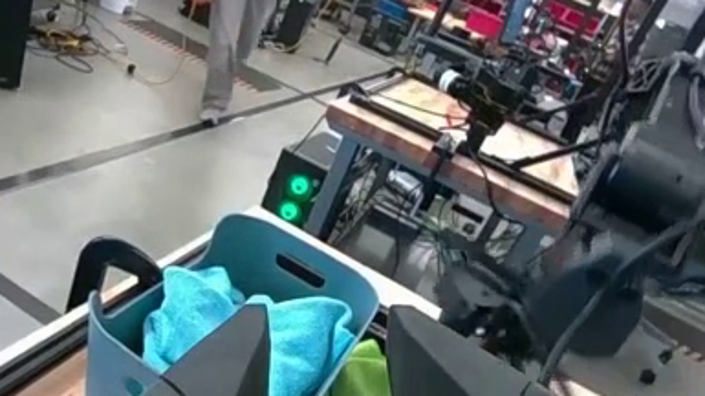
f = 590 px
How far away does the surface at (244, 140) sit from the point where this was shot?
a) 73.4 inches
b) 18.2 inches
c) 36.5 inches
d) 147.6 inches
d)
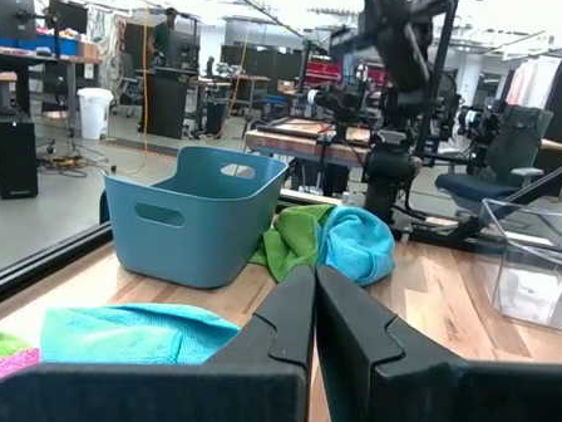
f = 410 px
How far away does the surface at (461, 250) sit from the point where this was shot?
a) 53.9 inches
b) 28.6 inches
b)
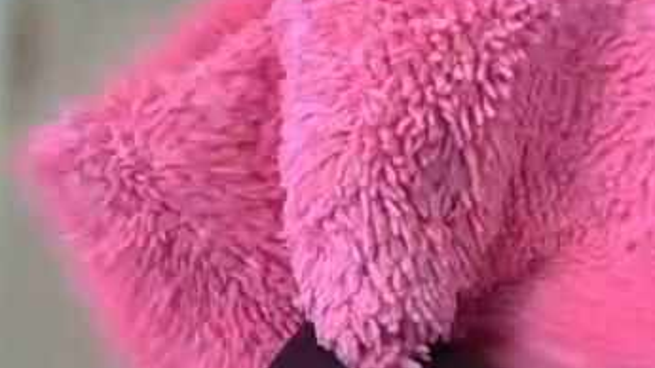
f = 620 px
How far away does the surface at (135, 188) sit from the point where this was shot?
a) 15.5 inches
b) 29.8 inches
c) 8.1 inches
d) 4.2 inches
d)
